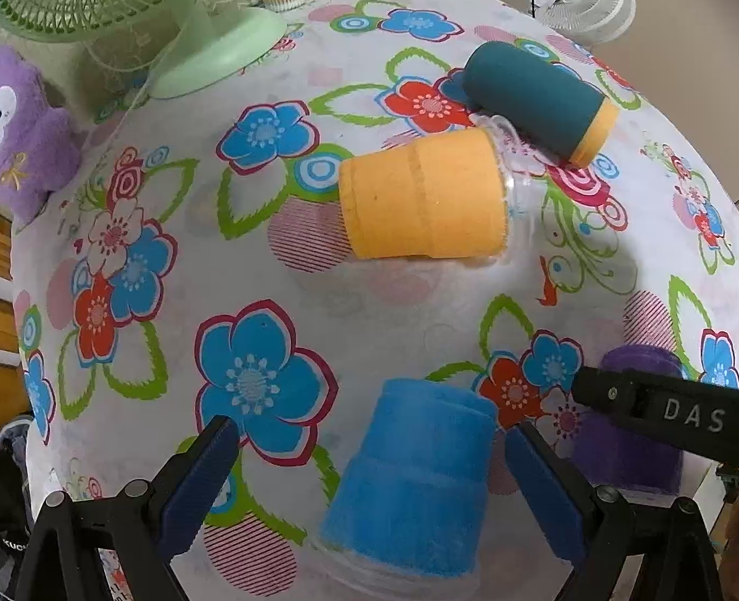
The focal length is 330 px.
**Question:** Say which is more distant from the camera: the point at (x=240, y=358) or the point at (x=439, y=136).
**Answer:** The point at (x=240, y=358)

**Question:** distance camera the point at (x=610, y=341)
**Answer:** About 16.5 cm

**Question:** So how far away from us is the point at (x=189, y=80) in this picture?
**Answer:** About 24.6 cm

**Question:** Report the depth value at the point at (x=311, y=151).
**Answer:** About 21.2 cm

**Question:** Has the point at (x=440, y=76) got more than 50 cm of space between it and the camera?
**Answer:** Nope

**Question:** Measure the straight-line distance from the point at (x=440, y=76) to the point at (x=610, y=341).
**Answer:** About 24.2 cm

**Question:** Looking at this photo, what's the depth of the point at (x=432, y=84)?
**Answer:** About 22.8 cm

